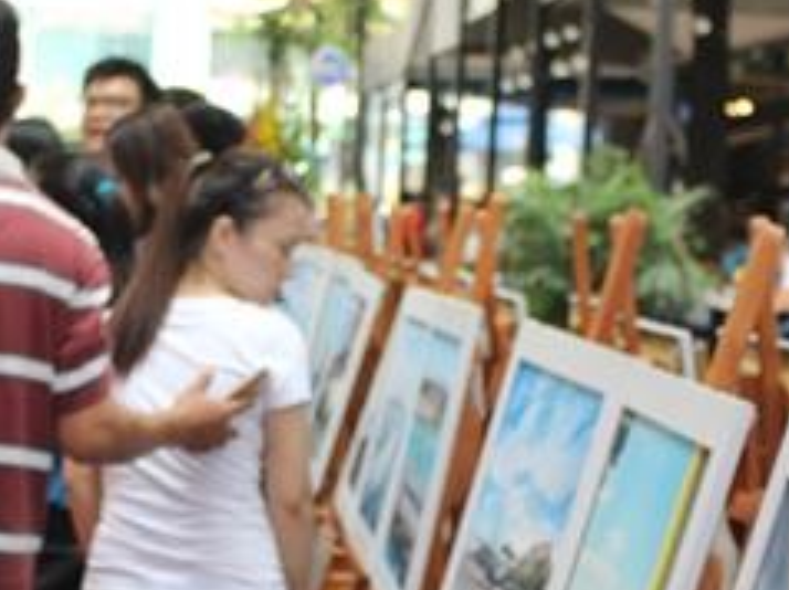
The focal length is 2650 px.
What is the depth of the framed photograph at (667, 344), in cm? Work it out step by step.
Endpoints: (637, 339), (698, 356)
Actual span ≈ 13.0 cm
Span in pixels = sqrt((698 - 637)^2 + (356 - 339)^2) = 63 px
Distance = focal length * actual span / span in pixels = 2650 * 13.0 / 63 = 546.8 cm
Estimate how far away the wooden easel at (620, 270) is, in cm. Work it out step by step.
Endpoints: (630, 210), (614, 348)
Actual span ≈ 23.7 cm
Span in pixels = sqrt((630 - 614)^2 + (348 - 210)^2) = 139 px
Distance = focal length * actual span / span in pixels = 2650 * 23.7 / 139 = 451.8 cm
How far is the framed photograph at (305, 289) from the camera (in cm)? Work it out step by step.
Endpoints: (329, 248), (302, 331)
Actual span ≈ 32.1 cm
Span in pixels = sqrt((329 - 302)^2 + (331 - 248)^2) = 87 px
Distance = focal length * actual span / span in pixels = 2650 * 32.1 / 87 = 977.8 cm
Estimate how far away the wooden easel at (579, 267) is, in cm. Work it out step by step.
Endpoints: (581, 214), (581, 333)
Actual span ≈ 24.7 cm
Span in pixels = 333 - 214 = 119 px
Distance = focal length * actual span / span in pixels = 2650 * 24.7 / 119 = 550.0 cm
